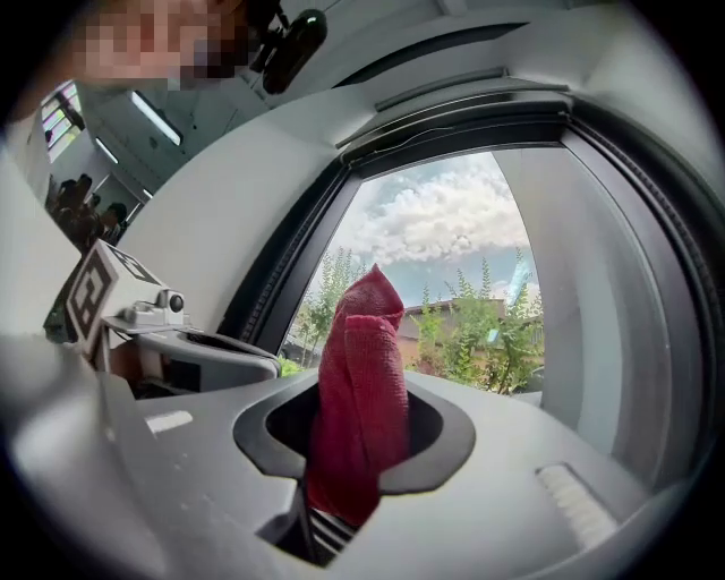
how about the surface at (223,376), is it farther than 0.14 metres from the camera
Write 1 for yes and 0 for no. 0
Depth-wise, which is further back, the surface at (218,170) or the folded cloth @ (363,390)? The surface at (218,170) sits farther back.
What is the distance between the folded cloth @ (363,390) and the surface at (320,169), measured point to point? ~58.4 centimetres
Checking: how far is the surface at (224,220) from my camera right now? 27.2 centimetres, roughly.
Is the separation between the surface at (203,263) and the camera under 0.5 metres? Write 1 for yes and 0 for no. 1
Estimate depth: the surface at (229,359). Roughly 9.0 centimetres.
